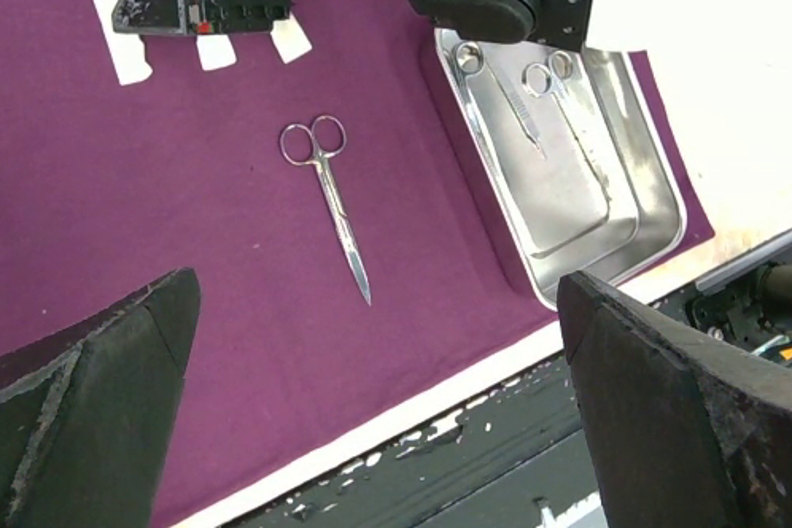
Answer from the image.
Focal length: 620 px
Depth of the scissors located at column 320, row 155 from the viewer?
A. 35.4 inches B. 71.8 inches C. 17.4 inches D. 145.6 inches
Answer: C. 17.4 inches
The white strip located at column 132, row 67: left or right of the hand?
A. left B. right
Answer: A. left
Which way must you shift to be aligned with the scissors located at column 320, row 155: left or right?
A. left B. right
Answer: A. left
Does the purple cloth located at column 34, row 190 lie left or right of the jaws?
A. right B. left
Answer: B. left
Along the gripper's forward direction, how far do the fingertips have left to the purple cloth located at column 34, row 190?
A. 3.3 inches B. 6.6 inches
Answer: B. 6.6 inches
From the tips of the fingers, how far forward along the approach axis is the white strip located at column 132, row 67?
A. 9.7 inches B. 17.8 inches
Answer: A. 9.7 inches
